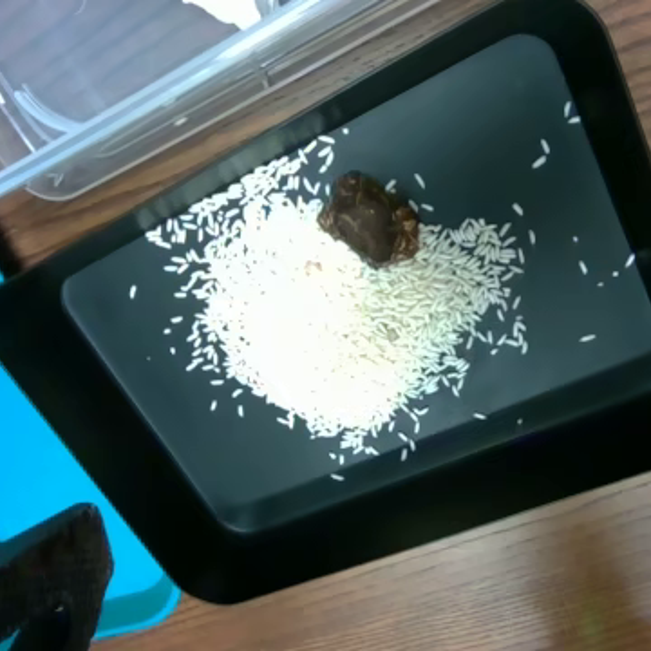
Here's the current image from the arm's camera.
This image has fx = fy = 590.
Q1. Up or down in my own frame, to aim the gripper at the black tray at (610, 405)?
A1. Down.

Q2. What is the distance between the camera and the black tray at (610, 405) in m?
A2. 0.275 m.

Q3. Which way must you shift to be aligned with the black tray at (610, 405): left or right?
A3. Right.

